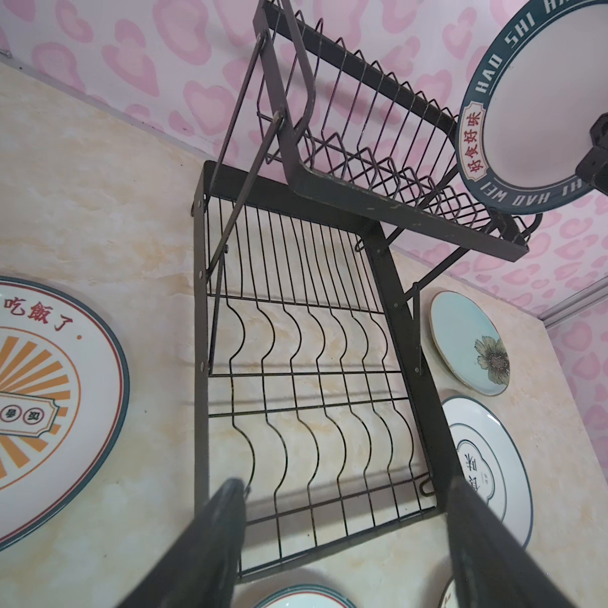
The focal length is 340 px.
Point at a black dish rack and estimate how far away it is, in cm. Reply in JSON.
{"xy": [317, 402], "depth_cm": 40.9}
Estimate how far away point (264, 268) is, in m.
0.463
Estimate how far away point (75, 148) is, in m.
0.412
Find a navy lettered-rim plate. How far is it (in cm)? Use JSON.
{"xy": [601, 49], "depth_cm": 29.7}
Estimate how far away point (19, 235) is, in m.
0.333
